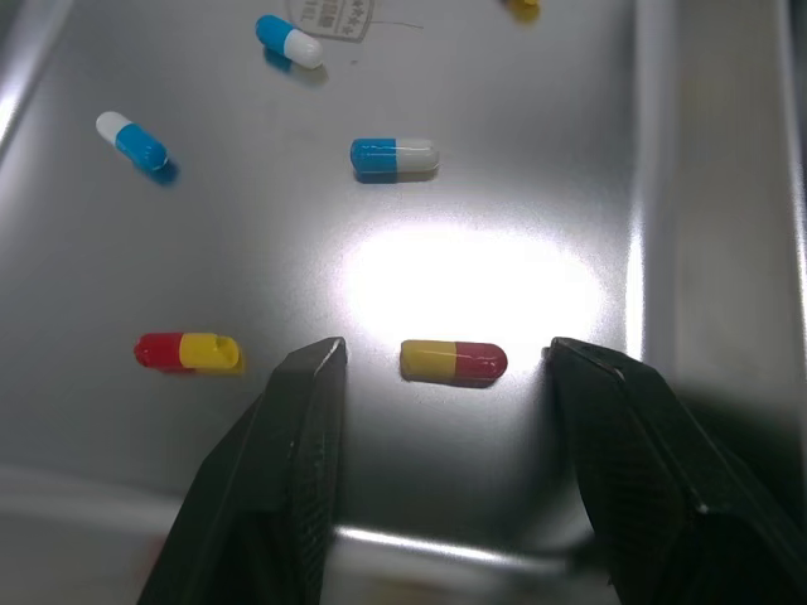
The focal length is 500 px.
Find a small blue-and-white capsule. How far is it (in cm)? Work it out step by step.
Position in the image: (275, 32)
Edge pixels: (256, 24), (321, 58)
Size in pixels = √((321 - 256)² + (58 - 24)²) = 73 px
Physical size ≈ 1.9 cm
Distance from the camera = focal length · physical size / size in pixels = 500 · 1.9 / 73 = 13.0 cm
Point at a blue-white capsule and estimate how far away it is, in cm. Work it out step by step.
Position in the image: (133, 141)
Edge pixels: (101, 116), (163, 166)
Size in pixels = √((163 - 101)² + (166 - 116)²) = 80 px
Physical size ≈ 1.9 cm
Distance from the camera = focal length · physical size / size in pixels = 500 · 1.9 / 80 = 11.9 cm
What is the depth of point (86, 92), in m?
0.13
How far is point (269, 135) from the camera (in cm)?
12.1
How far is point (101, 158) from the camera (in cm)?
12.0
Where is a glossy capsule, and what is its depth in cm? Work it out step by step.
Position in the image: (467, 364)
Edge pixels: (400, 360), (505, 366)
Size in pixels = √((505 - 400)² + (366 - 360)²) = 105 px
Physical size ≈ 2.1 cm
Distance from the camera = focal length · physical size / size in pixels = 500 · 2.1 / 105 = 10.0 cm
